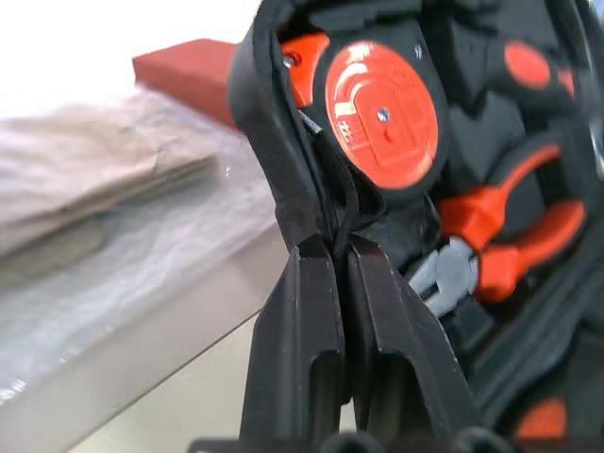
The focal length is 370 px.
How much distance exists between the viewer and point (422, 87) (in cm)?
12.9

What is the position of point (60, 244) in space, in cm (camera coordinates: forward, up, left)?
(22.4, -1.0, 14.6)

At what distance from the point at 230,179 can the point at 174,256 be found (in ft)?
0.295

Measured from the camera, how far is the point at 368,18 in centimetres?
12.1

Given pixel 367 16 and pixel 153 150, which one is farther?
pixel 153 150

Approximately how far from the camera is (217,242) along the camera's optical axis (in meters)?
0.242

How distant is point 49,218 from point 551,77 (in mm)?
279

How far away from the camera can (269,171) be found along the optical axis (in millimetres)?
108

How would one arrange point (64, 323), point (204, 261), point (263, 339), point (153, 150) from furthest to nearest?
point (153, 150) > point (204, 261) > point (64, 323) > point (263, 339)

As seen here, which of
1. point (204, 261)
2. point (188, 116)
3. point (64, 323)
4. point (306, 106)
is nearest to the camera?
point (306, 106)

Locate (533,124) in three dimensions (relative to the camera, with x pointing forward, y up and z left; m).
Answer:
(0.166, 0.047, -0.105)

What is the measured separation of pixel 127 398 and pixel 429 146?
16.4cm

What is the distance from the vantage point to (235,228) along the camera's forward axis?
25.4 cm

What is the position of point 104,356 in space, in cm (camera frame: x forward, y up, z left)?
(17.8, -6.2, 9.5)

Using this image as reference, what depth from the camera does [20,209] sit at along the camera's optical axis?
225 mm

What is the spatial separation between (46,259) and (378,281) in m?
0.220

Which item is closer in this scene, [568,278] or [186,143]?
[568,278]

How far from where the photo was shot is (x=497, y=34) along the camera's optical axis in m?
0.154

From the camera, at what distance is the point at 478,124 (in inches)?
5.80

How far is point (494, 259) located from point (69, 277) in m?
0.217

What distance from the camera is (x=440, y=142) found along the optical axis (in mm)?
129

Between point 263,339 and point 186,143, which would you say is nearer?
point 263,339

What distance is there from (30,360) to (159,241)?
0.301 feet
